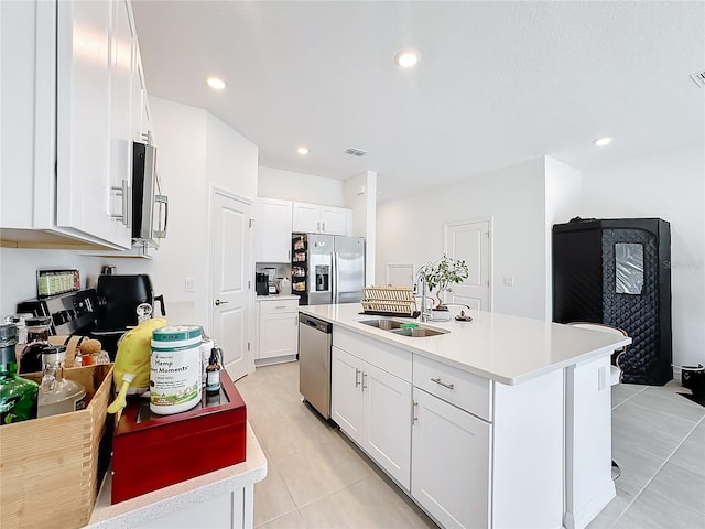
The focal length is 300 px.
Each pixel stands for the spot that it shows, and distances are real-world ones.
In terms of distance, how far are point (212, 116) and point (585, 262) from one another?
4449mm

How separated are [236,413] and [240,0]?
2.08 meters

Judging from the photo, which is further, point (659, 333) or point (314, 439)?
point (659, 333)

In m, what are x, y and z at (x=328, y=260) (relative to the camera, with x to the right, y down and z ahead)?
(-0.34, -0.06, 4.25)

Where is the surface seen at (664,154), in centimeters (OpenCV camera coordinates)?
(376, -132, 359)

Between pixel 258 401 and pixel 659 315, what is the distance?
4438 millimetres

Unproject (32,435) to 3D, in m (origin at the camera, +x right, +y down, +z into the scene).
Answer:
(-0.49, 0.26, 0.46)

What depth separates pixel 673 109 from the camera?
8.88ft

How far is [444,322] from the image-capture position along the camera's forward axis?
2197 millimetres

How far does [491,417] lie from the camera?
1.17 metres

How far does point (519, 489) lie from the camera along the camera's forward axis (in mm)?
1262

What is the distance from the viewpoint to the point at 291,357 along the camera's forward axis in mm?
4113

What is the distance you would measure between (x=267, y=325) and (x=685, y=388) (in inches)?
188

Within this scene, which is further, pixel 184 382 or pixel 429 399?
pixel 429 399

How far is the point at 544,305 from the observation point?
3729 mm

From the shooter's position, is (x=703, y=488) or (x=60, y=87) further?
(x=703, y=488)

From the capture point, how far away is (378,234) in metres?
6.75

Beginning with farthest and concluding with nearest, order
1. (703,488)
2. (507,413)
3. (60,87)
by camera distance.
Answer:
(703,488) > (507,413) > (60,87)

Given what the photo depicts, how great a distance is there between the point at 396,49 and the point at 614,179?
12.3 ft

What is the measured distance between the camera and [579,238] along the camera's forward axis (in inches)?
141

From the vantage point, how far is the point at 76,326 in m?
1.51

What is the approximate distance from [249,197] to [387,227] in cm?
353

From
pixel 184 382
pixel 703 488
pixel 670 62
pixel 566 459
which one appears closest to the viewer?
pixel 184 382
